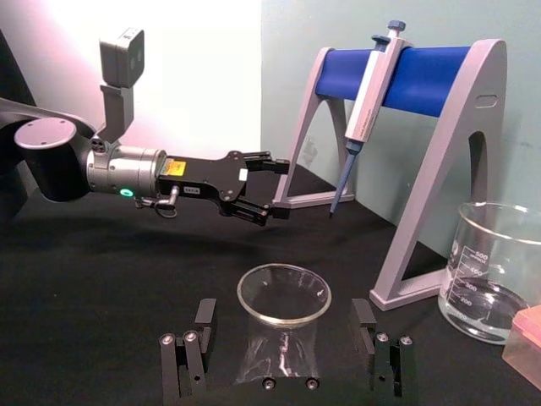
The spot at pixel <270, 106> or the spot at pixel <509, 376>: which one is farther away from the camera?
A. the spot at pixel <270, 106>
B. the spot at pixel <509, 376>
Answer:
A
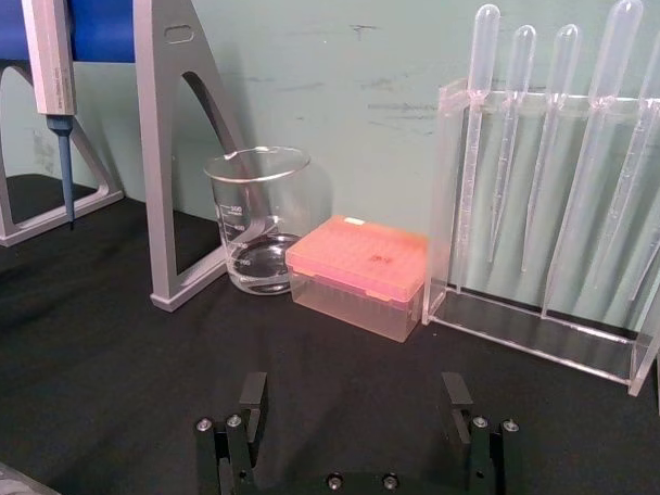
The spot at pixel <405, 257> or the spot at pixel <604, 182>: which one is farther away from the camera?
A. the spot at pixel <604, 182>
B. the spot at pixel <405, 257>
Answer:
B
